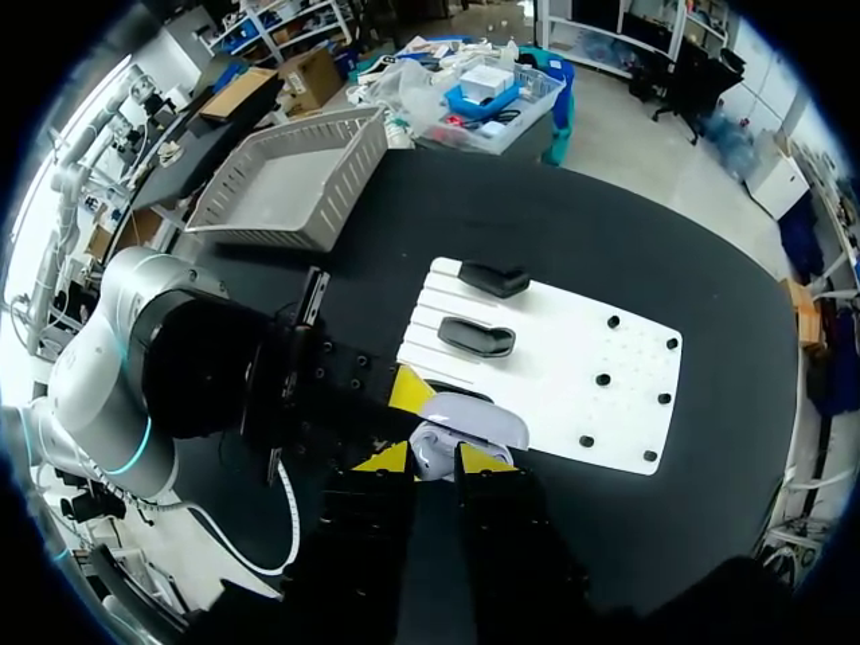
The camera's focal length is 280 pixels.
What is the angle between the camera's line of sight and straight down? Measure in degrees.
20
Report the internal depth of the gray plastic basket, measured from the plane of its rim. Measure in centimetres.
7.9
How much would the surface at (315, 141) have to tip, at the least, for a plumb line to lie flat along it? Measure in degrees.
7
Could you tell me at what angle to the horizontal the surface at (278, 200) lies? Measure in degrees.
0
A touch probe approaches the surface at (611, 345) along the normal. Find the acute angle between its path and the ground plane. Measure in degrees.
90
